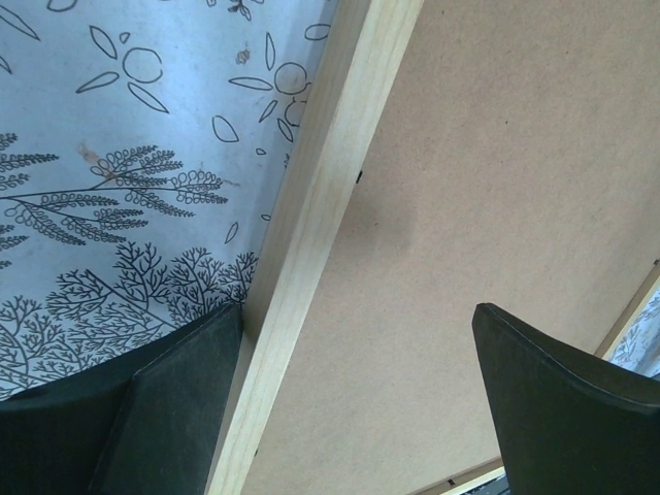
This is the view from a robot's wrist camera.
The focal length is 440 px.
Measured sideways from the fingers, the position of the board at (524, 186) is 7.1 centimetres right.
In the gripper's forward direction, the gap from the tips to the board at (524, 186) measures 6.4 centimetres.
